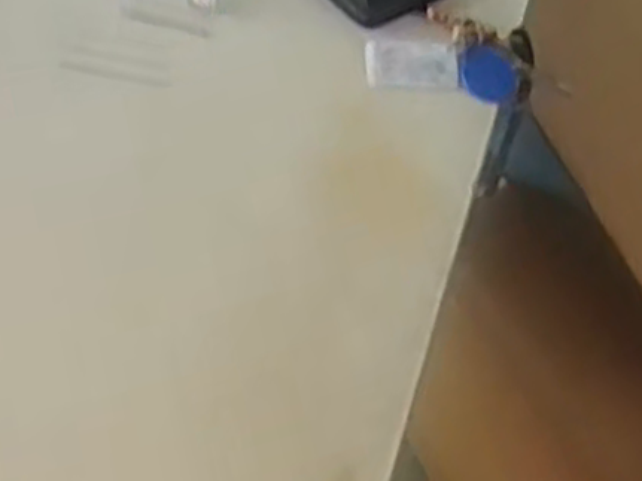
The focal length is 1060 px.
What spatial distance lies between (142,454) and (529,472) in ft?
2.022

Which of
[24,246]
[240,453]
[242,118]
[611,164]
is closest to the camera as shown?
[240,453]

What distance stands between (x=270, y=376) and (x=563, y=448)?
53.1cm

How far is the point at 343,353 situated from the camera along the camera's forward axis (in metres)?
0.468

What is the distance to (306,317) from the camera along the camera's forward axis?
1.571 ft

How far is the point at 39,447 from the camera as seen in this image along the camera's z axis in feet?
1.435

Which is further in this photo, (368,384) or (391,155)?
(391,155)

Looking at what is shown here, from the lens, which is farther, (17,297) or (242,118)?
(242,118)

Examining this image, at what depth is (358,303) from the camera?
48.1cm

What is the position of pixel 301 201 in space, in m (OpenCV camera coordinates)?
(-0.009, -0.019, 0.512)

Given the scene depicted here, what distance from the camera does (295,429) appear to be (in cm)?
45.0

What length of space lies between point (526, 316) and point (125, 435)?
551 millimetres

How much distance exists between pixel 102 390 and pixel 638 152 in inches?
31.81

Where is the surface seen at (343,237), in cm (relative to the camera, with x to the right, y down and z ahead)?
(1.0, -0.1, 50.0)

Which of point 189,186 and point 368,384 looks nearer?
point 368,384

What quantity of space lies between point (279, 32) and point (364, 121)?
80 mm

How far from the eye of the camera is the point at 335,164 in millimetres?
522

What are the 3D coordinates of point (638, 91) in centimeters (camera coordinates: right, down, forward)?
(33.2, -15.6, 110.9)

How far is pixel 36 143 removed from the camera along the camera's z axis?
515 millimetres

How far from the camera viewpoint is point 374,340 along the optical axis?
47.1cm

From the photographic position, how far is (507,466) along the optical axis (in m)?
1.019

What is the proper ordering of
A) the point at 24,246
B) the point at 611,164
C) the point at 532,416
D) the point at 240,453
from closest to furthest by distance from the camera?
the point at 240,453 < the point at 24,246 < the point at 532,416 < the point at 611,164

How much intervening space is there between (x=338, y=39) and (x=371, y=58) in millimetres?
22
